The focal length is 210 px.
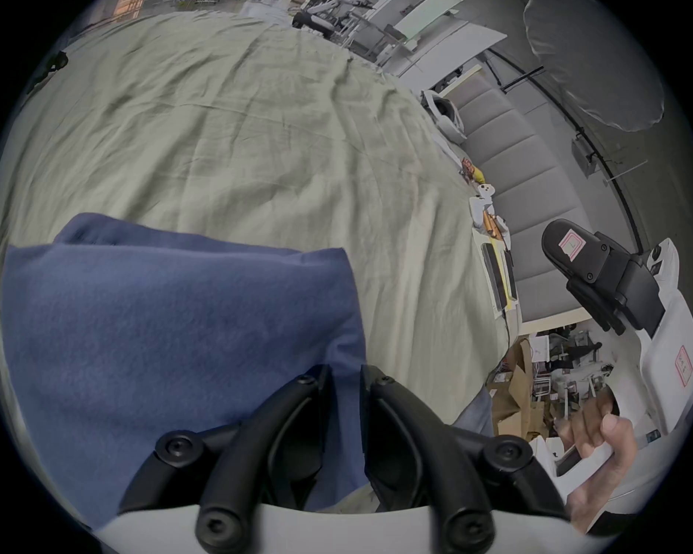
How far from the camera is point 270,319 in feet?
0.383

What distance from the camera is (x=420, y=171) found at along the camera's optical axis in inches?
13.39

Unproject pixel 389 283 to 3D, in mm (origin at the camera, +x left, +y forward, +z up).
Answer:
(-42, 200, -6)

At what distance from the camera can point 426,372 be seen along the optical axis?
19.5 centimetres

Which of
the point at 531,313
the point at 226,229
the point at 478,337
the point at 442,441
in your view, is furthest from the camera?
the point at 531,313

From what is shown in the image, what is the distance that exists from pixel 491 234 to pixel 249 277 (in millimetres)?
663

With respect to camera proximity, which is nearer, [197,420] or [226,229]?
[197,420]

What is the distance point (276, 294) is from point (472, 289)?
330 mm

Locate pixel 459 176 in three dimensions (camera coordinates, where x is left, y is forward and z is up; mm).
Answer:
(-330, 515, 296)

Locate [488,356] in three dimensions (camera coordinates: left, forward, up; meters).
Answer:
(-0.254, 0.305, -0.142)

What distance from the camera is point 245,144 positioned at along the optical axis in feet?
0.484

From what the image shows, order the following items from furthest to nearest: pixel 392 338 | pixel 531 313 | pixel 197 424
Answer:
pixel 531 313
pixel 392 338
pixel 197 424

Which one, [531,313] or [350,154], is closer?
[350,154]

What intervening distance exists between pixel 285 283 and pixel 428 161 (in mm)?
429

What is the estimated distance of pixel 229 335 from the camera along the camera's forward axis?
10.2cm

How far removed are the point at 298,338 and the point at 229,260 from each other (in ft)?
0.210

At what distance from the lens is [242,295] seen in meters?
0.110

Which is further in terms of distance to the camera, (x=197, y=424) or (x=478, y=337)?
(x=478, y=337)

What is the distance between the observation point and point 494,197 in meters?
0.638

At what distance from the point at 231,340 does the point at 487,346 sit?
0.392 meters

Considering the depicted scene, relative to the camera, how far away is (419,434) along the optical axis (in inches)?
2.04

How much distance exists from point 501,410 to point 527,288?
0.986 metres

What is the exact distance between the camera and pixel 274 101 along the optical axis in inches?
7.21
